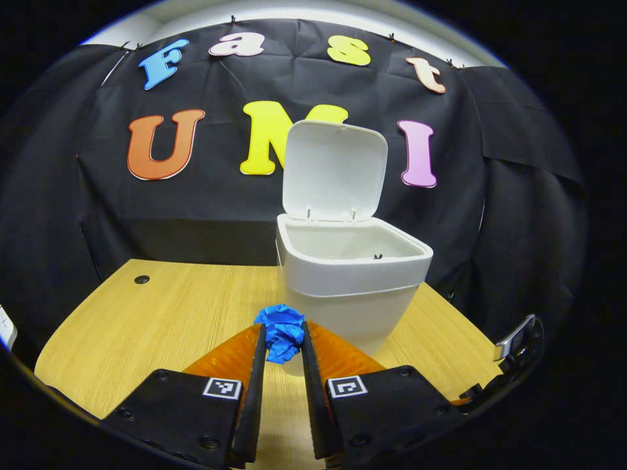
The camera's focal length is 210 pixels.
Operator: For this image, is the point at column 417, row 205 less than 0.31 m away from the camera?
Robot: No.
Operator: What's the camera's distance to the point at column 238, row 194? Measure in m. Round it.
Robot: 0.62 m.
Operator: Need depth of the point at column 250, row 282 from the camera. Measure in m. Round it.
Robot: 0.57 m.
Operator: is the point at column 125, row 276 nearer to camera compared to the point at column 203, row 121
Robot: Yes.
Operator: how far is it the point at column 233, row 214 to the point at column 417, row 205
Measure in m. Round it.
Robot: 0.69 m.
